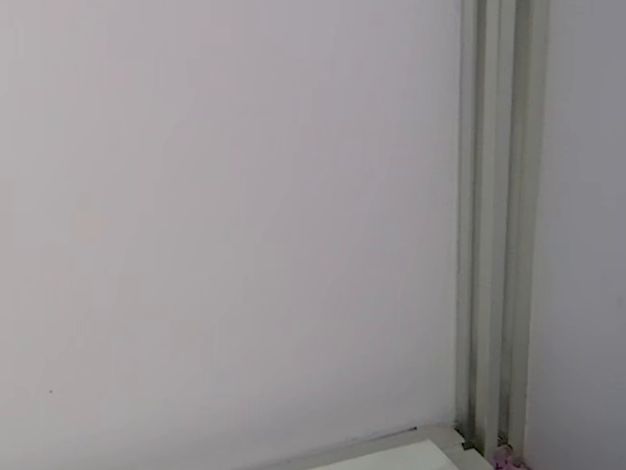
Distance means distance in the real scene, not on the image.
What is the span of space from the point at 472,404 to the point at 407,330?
7.1 centimetres

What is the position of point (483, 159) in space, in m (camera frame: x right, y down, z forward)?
(0.094, -0.043, 0.469)

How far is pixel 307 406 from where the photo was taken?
0.51 metres

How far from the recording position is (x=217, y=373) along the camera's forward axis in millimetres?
472

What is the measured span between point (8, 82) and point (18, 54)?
0.054 ft

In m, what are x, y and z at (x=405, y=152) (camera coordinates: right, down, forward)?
(0.052, -0.050, 0.480)

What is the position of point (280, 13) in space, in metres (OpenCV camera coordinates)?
(-0.023, -0.124, 0.416)

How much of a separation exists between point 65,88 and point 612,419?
0.36 m

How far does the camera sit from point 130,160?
39.9cm

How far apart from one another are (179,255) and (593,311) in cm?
23.1

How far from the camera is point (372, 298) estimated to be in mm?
507

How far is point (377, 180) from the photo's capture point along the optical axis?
1.571 ft

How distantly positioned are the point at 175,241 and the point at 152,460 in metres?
0.16

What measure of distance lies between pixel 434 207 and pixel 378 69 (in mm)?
99

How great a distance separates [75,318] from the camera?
0.41 meters

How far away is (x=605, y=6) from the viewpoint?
1.275 feet

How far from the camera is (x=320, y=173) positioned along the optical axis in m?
0.46

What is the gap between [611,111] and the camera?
1.306ft
